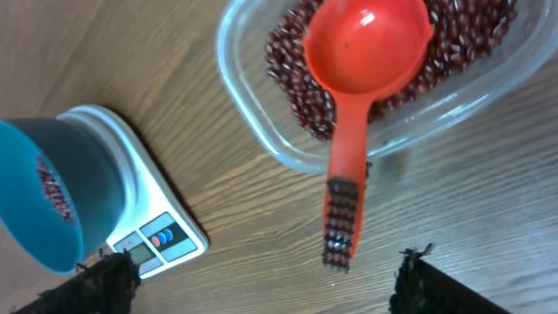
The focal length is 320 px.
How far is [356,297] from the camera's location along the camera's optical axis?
0.964 feet

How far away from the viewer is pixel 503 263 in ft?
0.75

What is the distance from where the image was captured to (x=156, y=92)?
32.0 centimetres

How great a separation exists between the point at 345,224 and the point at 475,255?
0.13 m

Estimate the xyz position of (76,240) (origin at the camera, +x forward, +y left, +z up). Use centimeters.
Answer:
(35.7, 23.6, -9.8)

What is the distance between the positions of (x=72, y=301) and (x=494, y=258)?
0.26m

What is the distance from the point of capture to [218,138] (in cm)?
30.4

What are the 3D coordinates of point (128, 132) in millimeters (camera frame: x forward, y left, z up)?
(336, 164, 27)

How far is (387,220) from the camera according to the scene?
0.26 metres

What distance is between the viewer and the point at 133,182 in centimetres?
33.3

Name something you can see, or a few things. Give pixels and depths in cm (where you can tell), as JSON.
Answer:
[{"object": "clear tub", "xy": [253, 128]}, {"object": "orange-red scoop", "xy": [365, 41], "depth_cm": 17.7}]

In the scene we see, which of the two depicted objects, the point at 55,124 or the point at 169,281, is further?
the point at 169,281

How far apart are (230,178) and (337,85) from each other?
0.559 ft

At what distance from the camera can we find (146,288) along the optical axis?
1.468ft

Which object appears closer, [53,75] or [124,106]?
[124,106]

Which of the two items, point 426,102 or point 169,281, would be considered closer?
point 426,102

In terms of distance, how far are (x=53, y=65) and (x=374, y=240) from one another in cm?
42.1

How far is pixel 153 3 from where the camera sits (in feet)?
0.94
